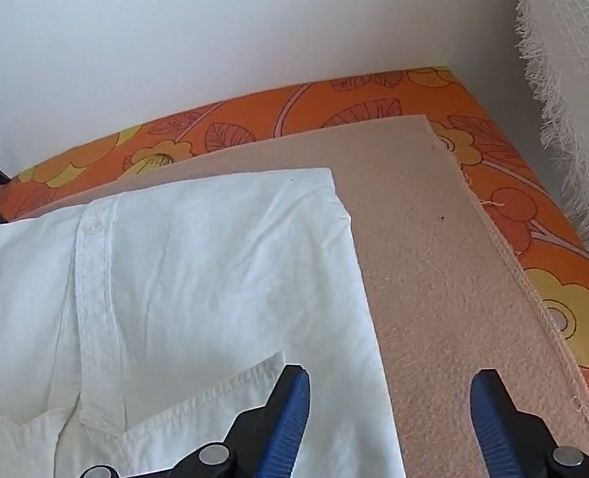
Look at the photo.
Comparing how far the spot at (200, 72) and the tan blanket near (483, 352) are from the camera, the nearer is the tan blanket near (483, 352).
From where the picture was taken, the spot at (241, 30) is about 32 cm away.
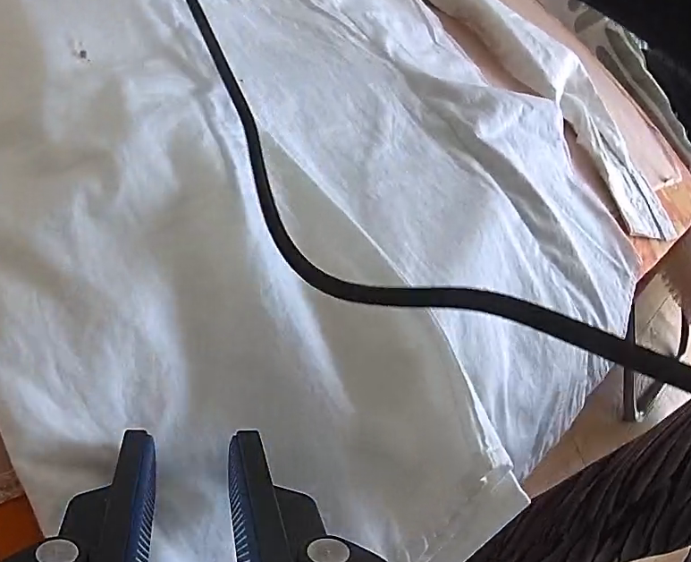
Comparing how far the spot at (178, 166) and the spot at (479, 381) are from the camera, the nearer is the spot at (178, 166).
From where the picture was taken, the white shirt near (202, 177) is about 16 cm away.
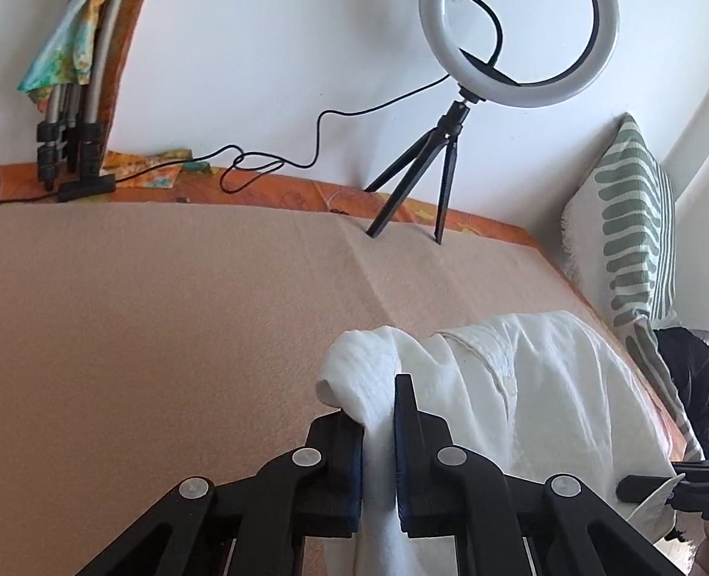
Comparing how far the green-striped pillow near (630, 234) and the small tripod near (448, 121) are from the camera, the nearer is the small tripod.
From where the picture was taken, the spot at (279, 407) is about 24 cm away.
